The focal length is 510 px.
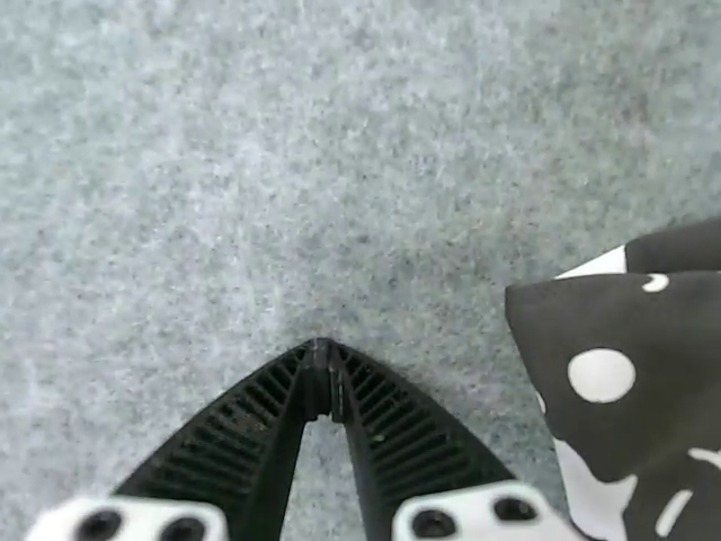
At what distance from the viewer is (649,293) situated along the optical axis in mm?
104

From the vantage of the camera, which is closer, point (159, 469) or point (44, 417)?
point (159, 469)

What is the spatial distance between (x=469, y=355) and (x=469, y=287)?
16mm

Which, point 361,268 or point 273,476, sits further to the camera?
point 361,268

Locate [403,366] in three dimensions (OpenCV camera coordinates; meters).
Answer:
(0.013, 0.024, 0.119)

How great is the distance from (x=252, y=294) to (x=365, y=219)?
0.103ft

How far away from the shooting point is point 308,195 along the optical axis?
0.377ft

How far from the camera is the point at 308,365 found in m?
0.11

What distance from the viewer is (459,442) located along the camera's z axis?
9.1cm

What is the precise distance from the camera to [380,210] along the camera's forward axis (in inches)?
4.51

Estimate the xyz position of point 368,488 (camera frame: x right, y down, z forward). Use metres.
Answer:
(0.003, 0.037, 0.085)

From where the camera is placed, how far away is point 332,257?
117 mm

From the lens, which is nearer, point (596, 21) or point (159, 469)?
point (159, 469)

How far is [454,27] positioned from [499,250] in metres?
0.05

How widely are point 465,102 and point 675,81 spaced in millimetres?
44

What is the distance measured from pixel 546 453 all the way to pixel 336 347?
0.183ft

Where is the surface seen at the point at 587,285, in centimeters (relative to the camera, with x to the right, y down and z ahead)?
(5.0, 0.4, 10.8)

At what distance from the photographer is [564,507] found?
122 mm

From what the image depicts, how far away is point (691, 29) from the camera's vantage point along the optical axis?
0.349 ft

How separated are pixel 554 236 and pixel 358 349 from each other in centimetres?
5.1

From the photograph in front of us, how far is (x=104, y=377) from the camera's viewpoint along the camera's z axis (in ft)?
0.41
